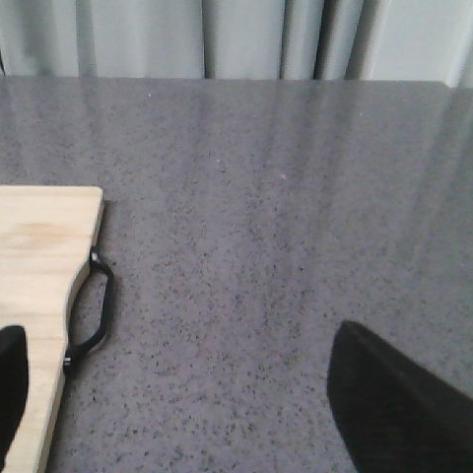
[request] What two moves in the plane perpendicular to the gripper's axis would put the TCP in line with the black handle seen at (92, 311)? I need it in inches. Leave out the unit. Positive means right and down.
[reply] [-2.6, 4.2]
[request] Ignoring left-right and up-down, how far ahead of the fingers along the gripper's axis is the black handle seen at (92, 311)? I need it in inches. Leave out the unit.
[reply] 7.9
